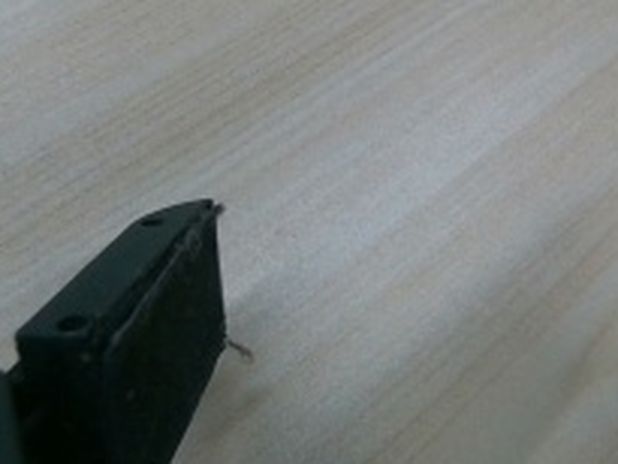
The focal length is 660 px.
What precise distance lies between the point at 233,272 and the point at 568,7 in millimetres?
99

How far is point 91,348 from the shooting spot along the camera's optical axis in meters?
0.066

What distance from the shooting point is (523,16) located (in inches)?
5.70

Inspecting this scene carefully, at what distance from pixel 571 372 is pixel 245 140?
0.076 meters

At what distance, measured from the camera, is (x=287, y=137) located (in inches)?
5.24

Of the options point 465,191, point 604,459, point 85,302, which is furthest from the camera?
point 465,191

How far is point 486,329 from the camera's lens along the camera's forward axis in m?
0.117

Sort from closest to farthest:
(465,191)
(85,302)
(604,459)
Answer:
(85,302) → (604,459) → (465,191)

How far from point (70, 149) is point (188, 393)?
2.63 inches

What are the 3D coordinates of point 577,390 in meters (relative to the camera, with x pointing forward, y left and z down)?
(0.112, -0.048, 0.028)

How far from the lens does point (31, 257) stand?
12.4 cm

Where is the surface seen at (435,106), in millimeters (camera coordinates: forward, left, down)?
(136, -27, -27)

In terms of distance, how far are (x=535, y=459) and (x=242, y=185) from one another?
7.2 centimetres

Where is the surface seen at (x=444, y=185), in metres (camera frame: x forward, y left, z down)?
(0.128, -0.027, -0.009)

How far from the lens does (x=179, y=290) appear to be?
0.269 feet

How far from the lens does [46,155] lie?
13.2 cm

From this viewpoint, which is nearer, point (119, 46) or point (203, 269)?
point (203, 269)

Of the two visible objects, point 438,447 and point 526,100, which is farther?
point 526,100

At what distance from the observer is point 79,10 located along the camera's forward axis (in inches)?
5.73

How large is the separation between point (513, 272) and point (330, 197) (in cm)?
3.8

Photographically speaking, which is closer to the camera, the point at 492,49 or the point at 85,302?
the point at 85,302

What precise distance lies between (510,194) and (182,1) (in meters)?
0.083

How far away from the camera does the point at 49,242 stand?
0.411 feet
